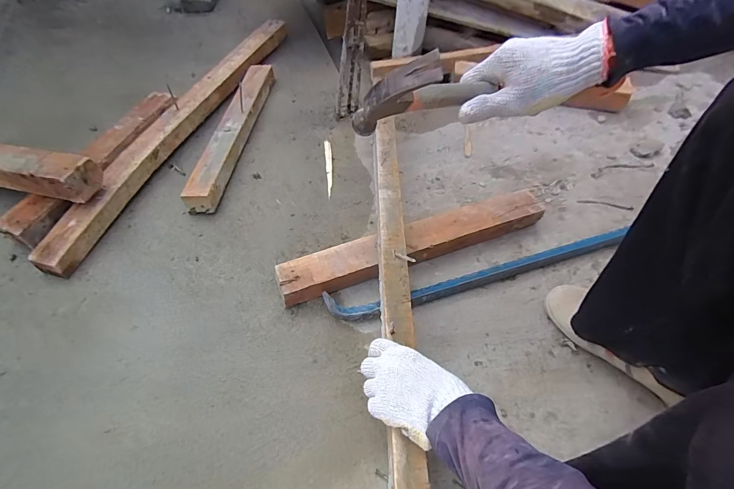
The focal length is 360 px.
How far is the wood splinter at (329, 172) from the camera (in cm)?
75.0
